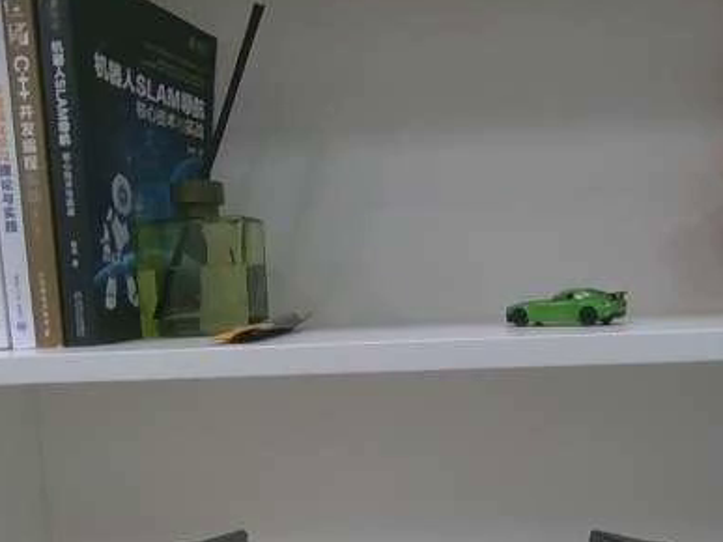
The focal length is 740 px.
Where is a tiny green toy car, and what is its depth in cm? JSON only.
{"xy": [576, 305], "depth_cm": 48.4}
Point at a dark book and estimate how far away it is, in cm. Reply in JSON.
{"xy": [127, 68], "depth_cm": 53.5}
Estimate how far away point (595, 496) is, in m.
0.669
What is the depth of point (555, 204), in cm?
64.0
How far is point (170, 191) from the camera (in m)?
0.552
